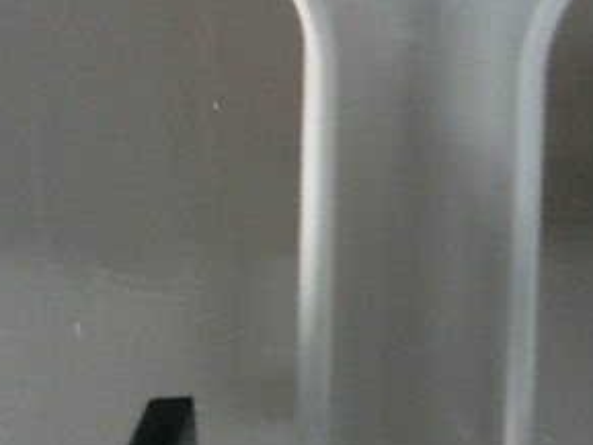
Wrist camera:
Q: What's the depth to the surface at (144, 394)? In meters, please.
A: 0.212 m
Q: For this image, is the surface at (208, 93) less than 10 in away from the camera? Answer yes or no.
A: Yes
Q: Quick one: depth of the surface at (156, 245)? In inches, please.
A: 7.9 in
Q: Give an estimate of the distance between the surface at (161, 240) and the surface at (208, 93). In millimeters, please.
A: 33 mm
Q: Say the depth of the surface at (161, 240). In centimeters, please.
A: 20.1 cm
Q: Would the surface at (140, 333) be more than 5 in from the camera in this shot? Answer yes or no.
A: Yes
